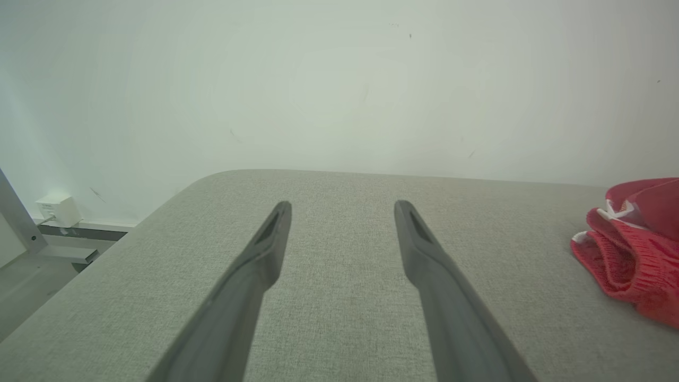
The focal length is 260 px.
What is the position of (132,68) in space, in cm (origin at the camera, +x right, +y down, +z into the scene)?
(-48.9, -31.4, 58.0)

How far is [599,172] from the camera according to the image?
0.628m

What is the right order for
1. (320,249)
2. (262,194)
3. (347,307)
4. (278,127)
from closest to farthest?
(347,307) < (320,249) < (262,194) < (278,127)

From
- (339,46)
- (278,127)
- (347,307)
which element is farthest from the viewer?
(278,127)

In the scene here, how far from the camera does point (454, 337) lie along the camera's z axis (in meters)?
0.063

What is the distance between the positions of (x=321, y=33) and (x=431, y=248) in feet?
1.908

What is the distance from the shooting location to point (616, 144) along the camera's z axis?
59.3cm

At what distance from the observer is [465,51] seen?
1.728 feet

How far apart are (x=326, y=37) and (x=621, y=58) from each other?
24.78 inches

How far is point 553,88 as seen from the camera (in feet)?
1.796

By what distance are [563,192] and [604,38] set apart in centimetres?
36.4

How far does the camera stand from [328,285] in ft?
0.817

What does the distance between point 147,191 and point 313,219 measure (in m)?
0.666

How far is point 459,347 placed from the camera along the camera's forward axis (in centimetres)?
6.0

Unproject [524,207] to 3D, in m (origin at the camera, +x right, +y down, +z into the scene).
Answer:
(0.271, 0.008, 0.373)

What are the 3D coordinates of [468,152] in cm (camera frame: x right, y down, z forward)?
(31.2, -12.3, 62.7)

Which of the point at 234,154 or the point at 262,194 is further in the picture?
the point at 234,154

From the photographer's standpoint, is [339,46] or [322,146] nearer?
[339,46]

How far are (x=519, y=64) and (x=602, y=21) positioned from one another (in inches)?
6.85

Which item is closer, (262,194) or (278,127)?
(262,194)

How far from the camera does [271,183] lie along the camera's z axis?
444 millimetres

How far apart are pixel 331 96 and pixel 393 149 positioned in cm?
19.4

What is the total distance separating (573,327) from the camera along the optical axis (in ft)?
0.696
